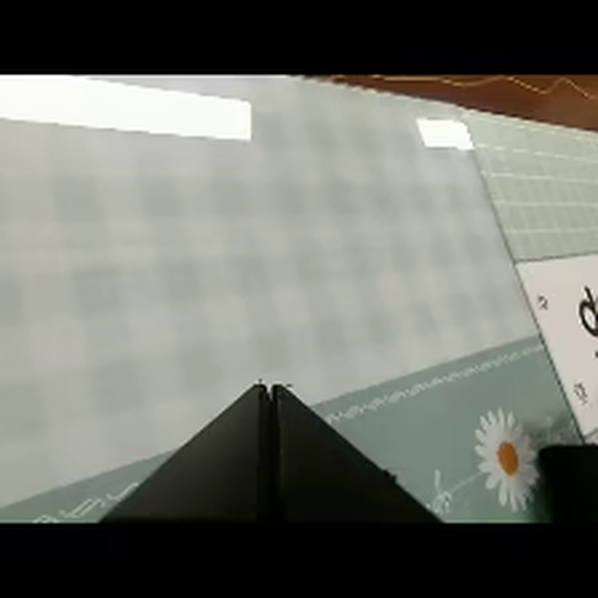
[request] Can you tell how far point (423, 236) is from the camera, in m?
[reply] 0.776 m
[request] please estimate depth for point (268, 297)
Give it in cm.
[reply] 59.5 cm
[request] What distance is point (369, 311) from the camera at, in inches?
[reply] 26.6 in
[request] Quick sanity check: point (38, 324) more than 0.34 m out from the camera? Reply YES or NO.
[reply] YES
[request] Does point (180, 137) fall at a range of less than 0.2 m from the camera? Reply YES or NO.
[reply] NO
